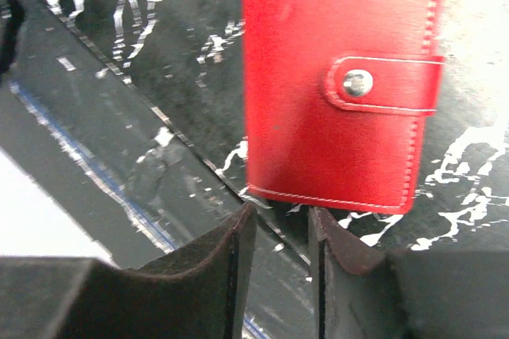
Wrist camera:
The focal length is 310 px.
Q: In order to align with the metal snap stud at (357, 84), should the arm translate left or right? Return JSON.
A: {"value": "right"}
Q: How far past the fingertips, in the pointing direction, is the metal snap stud at (357, 84), in centimeters? Return JSON.
A: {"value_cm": 1.5}
Q: What lateral offset do the fingertips have to make up to be aligned with the red cover at (334, 141), in centimeters? Return JSON. Use signs: + is left.
A: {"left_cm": -2.3}
Q: how far forward along the gripper's axis is the red cover at (334, 141) relative to the finger tips
In centimeters, please. Return JSON.
A: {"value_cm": 0.6}
